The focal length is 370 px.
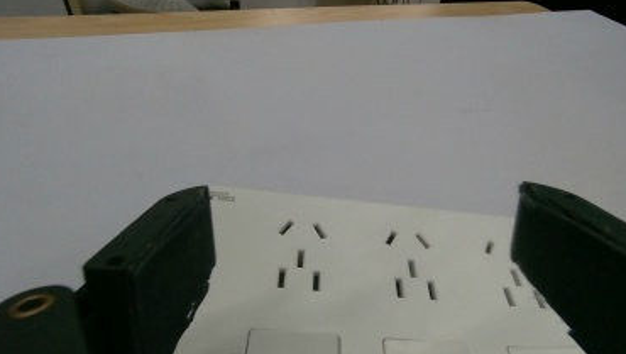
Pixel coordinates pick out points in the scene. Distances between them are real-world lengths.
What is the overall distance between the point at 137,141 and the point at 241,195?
0.09 m

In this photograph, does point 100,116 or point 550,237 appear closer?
point 550,237

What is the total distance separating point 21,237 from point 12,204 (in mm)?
22

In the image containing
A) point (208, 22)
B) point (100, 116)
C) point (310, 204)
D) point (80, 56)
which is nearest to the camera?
point (310, 204)

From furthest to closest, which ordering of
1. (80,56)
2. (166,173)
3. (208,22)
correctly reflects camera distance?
(208,22) > (80,56) > (166,173)

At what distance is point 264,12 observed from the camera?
1.361 ft

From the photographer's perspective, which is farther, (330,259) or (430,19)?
(430,19)

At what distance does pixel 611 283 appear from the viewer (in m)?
0.07

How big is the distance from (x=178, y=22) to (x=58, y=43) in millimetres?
122

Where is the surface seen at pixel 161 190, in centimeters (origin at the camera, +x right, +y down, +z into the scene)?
(-7.6, 0.7, 18.7)

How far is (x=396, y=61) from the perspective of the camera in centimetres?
33.2

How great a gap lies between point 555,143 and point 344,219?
207 millimetres

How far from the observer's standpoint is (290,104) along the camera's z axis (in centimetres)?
25.9

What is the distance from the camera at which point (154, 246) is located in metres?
0.07

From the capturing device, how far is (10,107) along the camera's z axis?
0.22 meters

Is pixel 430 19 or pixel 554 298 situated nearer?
pixel 554 298

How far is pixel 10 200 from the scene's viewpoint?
0.17 meters

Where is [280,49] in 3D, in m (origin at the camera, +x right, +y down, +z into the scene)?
(-0.028, -0.110, 0.320)

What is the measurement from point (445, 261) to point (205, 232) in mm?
102

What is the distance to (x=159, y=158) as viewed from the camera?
0.20 metres

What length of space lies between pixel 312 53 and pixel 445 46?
150 mm

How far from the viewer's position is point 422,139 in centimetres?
24.8

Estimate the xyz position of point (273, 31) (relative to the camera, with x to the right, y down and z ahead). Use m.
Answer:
(-0.037, -0.137, 0.346)
